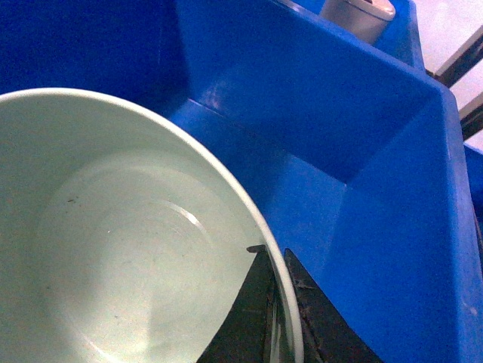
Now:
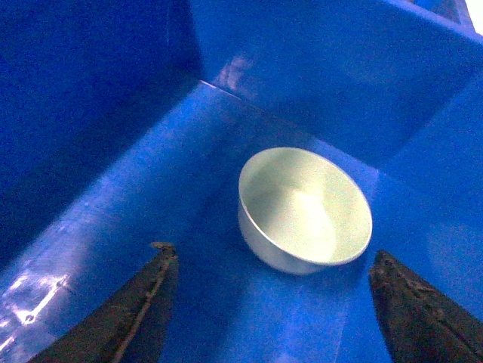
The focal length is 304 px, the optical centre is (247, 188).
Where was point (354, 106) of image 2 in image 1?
[323, 127]
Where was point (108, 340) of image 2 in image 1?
on the gripper
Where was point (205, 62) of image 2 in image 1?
[193, 83]
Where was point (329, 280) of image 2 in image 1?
hidden
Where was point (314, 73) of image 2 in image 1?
[289, 98]
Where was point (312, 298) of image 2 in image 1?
hidden
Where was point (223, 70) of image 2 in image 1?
[209, 90]
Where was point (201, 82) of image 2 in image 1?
[189, 100]
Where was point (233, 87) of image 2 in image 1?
[218, 106]
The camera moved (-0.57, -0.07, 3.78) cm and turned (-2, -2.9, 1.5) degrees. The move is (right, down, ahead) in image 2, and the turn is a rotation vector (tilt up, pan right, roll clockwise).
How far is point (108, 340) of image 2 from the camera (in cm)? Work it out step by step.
In image 1: it moves with the camera, so can't triangulate
Estimated depth ~ 6.3 cm
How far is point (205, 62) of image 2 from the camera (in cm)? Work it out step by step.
In image 1: (193, 83)
Lens distortion: small
Corrected for the turn = (193, 83) rotated by (2, 2.9, -1.5) degrees = (205, 73)
Shift in y = 73 - 62 = 11 px
Pixels from centre = 73 - 188 = -115 px
Depth = (focal length * move down - pixels from centre * move ahead) / shift = (304 * (-0.07) - (-115) * 3.78) / 11 = (-21.28 - (-434.7)) / 11 = 413.42 / 11 = 37.6 cm
